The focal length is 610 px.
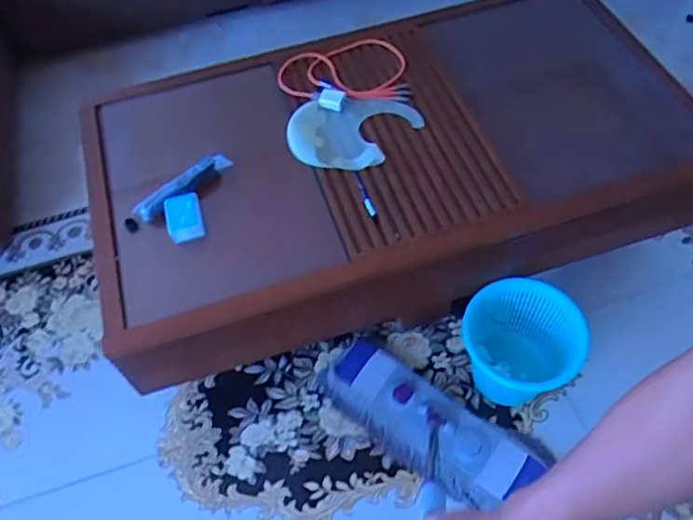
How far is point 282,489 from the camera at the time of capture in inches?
50.88

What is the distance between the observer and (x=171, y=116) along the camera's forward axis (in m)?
1.594

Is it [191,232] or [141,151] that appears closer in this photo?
[191,232]

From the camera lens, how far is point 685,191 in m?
1.167

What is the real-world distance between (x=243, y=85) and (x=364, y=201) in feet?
1.593

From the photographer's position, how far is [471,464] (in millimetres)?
1259

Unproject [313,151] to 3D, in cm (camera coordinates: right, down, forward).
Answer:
(-6.9, -22.5, 125.7)

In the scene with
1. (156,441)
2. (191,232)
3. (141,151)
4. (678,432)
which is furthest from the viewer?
(141,151)

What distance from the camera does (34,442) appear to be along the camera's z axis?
137.8cm

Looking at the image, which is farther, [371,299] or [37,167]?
[37,167]

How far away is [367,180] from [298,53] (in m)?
0.429

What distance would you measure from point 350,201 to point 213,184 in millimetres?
294

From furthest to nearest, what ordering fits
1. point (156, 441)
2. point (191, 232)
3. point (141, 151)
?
point (141, 151) → point (156, 441) → point (191, 232)

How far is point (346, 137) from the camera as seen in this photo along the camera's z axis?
1313mm

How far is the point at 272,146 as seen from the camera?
160.0 centimetres

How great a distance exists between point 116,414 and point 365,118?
880mm

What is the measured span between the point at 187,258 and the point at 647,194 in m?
0.912

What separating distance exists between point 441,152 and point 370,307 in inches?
14.21

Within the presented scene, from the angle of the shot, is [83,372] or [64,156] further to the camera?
[64,156]

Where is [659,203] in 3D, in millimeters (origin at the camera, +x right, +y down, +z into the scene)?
(607, -109, 1177)

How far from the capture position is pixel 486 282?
127.2cm

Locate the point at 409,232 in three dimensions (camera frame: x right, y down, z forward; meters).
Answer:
(0.119, -0.052, 1.150)

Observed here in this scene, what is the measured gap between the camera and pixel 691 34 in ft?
5.793
